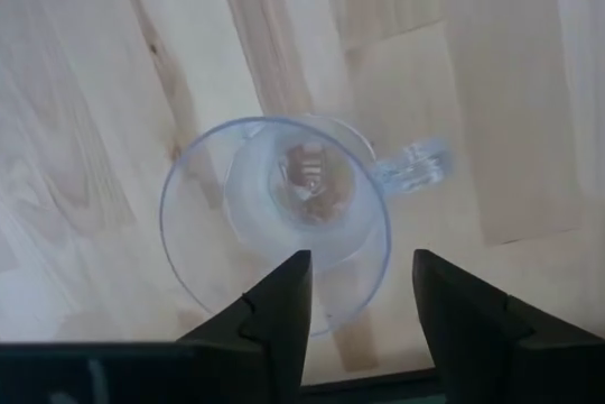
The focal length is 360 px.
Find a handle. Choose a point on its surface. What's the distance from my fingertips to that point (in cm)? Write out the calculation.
Where the fingertips would meet: pixel (364, 269), depth ≈ 11.0 cm
Handle: pixel (416, 168), depth ≈ 18.5 cm
Ahead = object depth − fingertip depth = 18.5 − 11.0 = 7.5 cm
Right of the fingertips ≈ 3.3 cm
Down from the fingertips ≈ -3.8 cm
Straight-line distance = √(ahead² + right² + down²) = √(7.5² + 3.3² + (-3.8)²) = 9.0 cm
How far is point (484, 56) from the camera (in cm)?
16.8
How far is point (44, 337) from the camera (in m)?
0.24
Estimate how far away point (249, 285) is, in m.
0.21
